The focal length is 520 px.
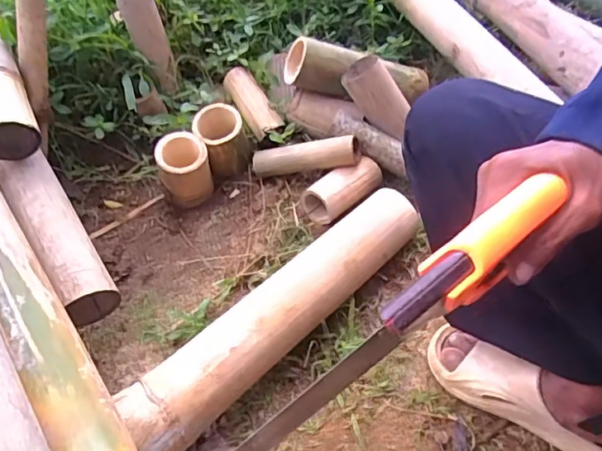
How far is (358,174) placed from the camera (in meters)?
0.806

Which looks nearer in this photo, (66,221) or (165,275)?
(66,221)

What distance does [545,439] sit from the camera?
0.633 m

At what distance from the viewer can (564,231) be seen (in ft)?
1.091

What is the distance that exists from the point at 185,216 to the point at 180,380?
0.332m

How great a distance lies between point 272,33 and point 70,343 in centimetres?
67.2

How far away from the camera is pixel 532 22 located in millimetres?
847

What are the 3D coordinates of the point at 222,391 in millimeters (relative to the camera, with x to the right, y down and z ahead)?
(-89, 189, 590)

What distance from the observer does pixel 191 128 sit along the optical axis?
82.1 centimetres

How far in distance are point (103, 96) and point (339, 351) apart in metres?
0.576

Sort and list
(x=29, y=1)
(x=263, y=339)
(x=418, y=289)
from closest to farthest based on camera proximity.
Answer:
(x=418, y=289)
(x=263, y=339)
(x=29, y=1)

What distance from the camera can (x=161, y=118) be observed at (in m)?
0.833

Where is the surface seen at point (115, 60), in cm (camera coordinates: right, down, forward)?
(-32.5, -28.9, 91.0)

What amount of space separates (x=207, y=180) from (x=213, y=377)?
338 mm

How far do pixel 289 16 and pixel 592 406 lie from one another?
77.8cm

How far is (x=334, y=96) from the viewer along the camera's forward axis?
2.807 ft

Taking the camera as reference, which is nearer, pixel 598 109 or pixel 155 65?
pixel 598 109

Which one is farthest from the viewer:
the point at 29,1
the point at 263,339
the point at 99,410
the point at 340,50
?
the point at 340,50

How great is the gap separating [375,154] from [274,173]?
16.8 cm

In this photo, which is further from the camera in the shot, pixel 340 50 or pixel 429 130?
pixel 340 50

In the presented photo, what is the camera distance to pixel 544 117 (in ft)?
1.475

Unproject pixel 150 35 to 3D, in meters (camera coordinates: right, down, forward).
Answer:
(-0.242, -0.305, 0.837)

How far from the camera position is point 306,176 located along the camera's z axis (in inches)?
34.61
